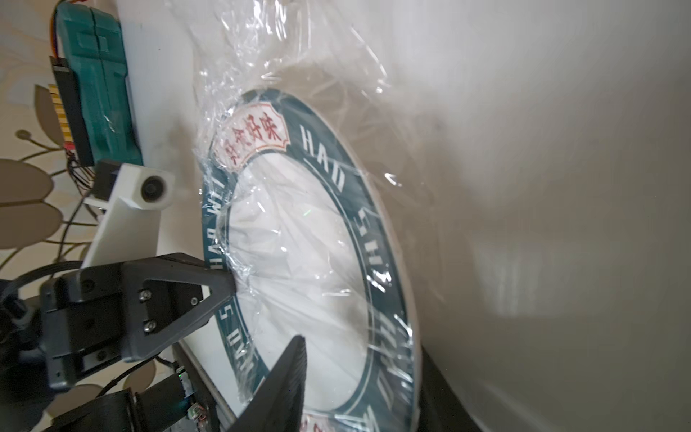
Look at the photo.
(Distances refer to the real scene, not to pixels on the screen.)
Q1. Kindly provide the distance between pixel (x=348, y=55) and pixel (x=291, y=187).
A1. Roughly 0.055 metres

Q2. Work out how far pixel (x=394, y=392) is from the camera's viewpoint.
A2. Roughly 0.077 metres

Q3. What is the depth value of pixel (x=466, y=25)?
A3. Roughly 0.061 metres

Q4. For pixel (x=291, y=187) and pixel (x=367, y=52), which is farther from the camera?
A4. Pixel (x=291, y=187)

Q5. Find the depth of pixel (x=565, y=191).
A5. Roughly 0.056 metres

Q6. What's the depth to pixel (x=288, y=252)?
A6. Roughly 0.125 metres

